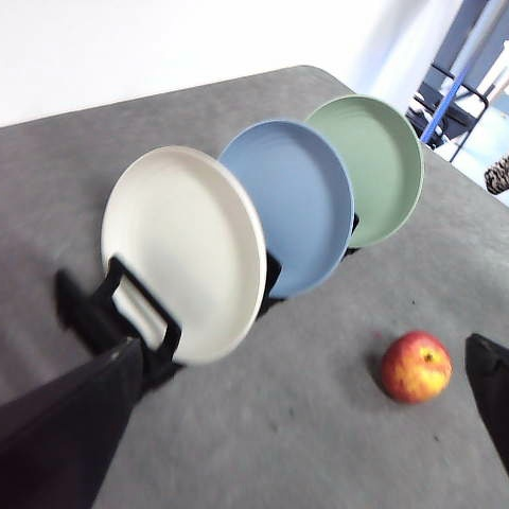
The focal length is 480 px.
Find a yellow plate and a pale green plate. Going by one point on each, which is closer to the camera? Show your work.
Yellow plate: at (181, 253), depth ≈ 49.1 cm
Pale green plate: at (370, 171), depth ≈ 64.7 cm
Compare the depths: 49.1 < 64.7
Closer to the camera: yellow plate
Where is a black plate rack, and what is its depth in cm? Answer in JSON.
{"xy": [128, 319], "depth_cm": 49.1}
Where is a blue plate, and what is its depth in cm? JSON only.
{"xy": [292, 203], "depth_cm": 56.4}
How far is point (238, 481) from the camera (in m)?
0.44
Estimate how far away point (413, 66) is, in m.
1.51
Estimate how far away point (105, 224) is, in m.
0.50
